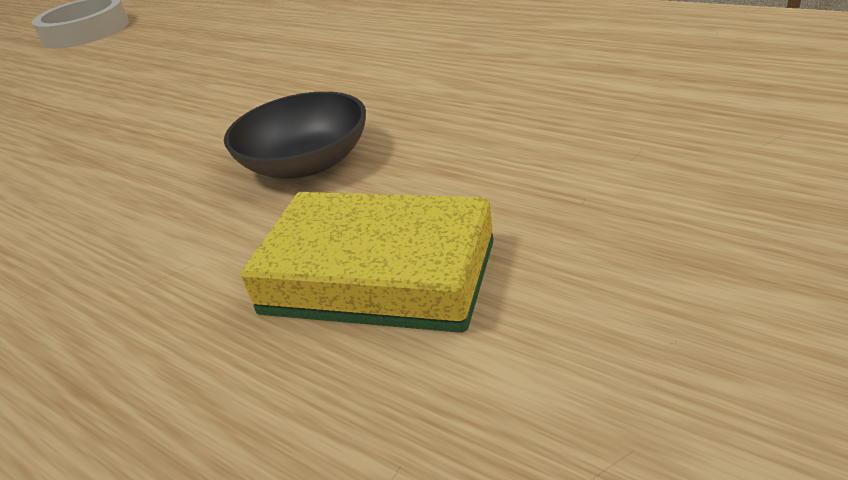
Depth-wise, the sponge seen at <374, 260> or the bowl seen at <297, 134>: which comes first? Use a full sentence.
In this photo, of the sponge seen at <374, 260> and the bowl seen at <297, 134>, the one closer to the camera is the sponge.
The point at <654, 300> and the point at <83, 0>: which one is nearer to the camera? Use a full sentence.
Of the point at <654, 300> and the point at <83, 0>, the camera is closer to the point at <654, 300>.
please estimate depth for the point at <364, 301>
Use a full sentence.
The point at <364, 301> appears at a camera distance of 11.5 inches.
